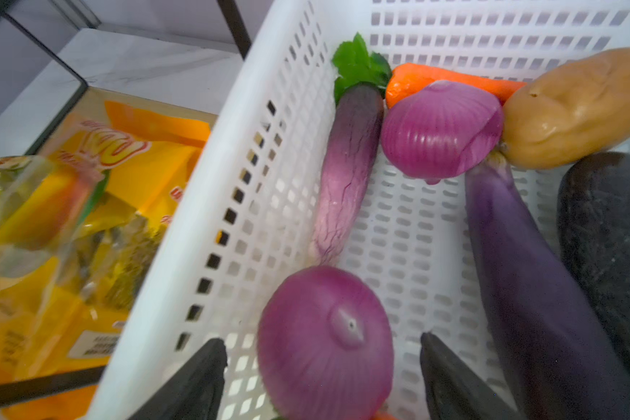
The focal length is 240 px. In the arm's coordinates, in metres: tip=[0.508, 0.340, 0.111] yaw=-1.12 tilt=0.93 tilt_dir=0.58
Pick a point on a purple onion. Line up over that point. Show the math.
Purple onion: pixel (314, 374)
Where the gripper would land: (322, 345)
Error right in the picture ≈ -0.004 m
Error up in the picture ≈ -0.011 m
Picture right, in the arm's axes = (cos(yaw), sin(yaw)) = (cos(-1.12), sin(-1.12)) = (0.436, -0.900)
Picture up, in the arm's axes = (-sin(yaw), cos(yaw)) = (0.900, 0.436)
Move = error right × picture right + error up × picture up = -0.004 × (0.436, -0.900) + (-0.011) × (0.900, 0.436) = (-0.012, -0.001) m
New position = tip + move = (0.508, 0.340) + (-0.012, -0.001) = (0.496, 0.339) m
Length of the move = √((-0.012)² + (-0.001)²) = 0.012 m
Lined up before moving (within 0.02 m)? 0.012 < 0.02, so yes
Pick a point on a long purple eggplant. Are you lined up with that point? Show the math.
Long purple eggplant: pixel (538, 280)
Where the gripper would land: (322, 345)
Error right in the picture ≈ 0.108 m
Error up in the picture ≈ 0.026 m
Picture right, in the arm's axes = (cos(yaw), sin(yaw)) = (cos(-1.12), sin(-1.12)) = (0.436, -0.900)
Picture up, in the arm's axes = (-sin(yaw), cos(yaw)) = (0.900, 0.436)
Move = error right × picture right + error up × picture up = 0.108 × (0.436, -0.900) + 0.026 × (0.900, 0.436) = (0.070, -0.086) m
New position = tip + move = (0.508, 0.340) + (0.070, -0.086) = (0.578, 0.254) m
Length of the move = √(0.070² + (-0.086)²) = 0.111 m
Lined up (within 0.02 m)? 0.111 ≥ 0.02, so no
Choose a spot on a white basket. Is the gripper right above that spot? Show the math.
White basket: pixel (186, 209)
Where the gripper would land: (322, 345)
Error right in the picture ≈ -0.051 m
Error up in the picture ≈ 0.049 m
Picture right, in the arm's axes = (cos(yaw), sin(yaw)) = (cos(-1.12), sin(-1.12)) = (0.436, -0.900)
Picture up, in the arm's axes = (-sin(yaw), cos(yaw)) = (0.900, 0.436)
Move = error right × picture right + error up × picture up = -0.051 × (0.436, -0.900) + 0.049 × (0.900, 0.436) = (0.022, 0.067) m
New position = tip + move = (0.508, 0.340) + (0.022, 0.067) = (0.530, 0.407) m
Length of the move = √(0.022² + 0.067²) = 0.071 m
Lined up (within 0.02 m)? 0.071 ≥ 0.02, so no
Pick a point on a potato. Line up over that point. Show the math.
Potato: pixel (584, 105)
Where the gripper would land: (322, 345)
Error right in the picture ≈ 0.151 m
Error up in the picture ≈ 0.110 m
Picture right, in the arm's axes = (cos(yaw), sin(yaw)) = (cos(-1.12), sin(-1.12)) = (0.436, -0.900)
Picture up, in the arm's axes = (-sin(yaw), cos(yaw)) = (0.900, 0.436)
Move = error right × picture right + error up × picture up = 0.151 × (0.436, -0.900) + 0.110 × (0.900, 0.436) = (0.165, -0.088) m
New position = tip + move = (0.508, 0.340) + (0.165, -0.088) = (0.673, 0.252) m
Length of the move = √(0.165² + (-0.088)²) = 0.187 m
Lined up before moving (within 0.02 m)? 0.187 ≥ 0.02, so no
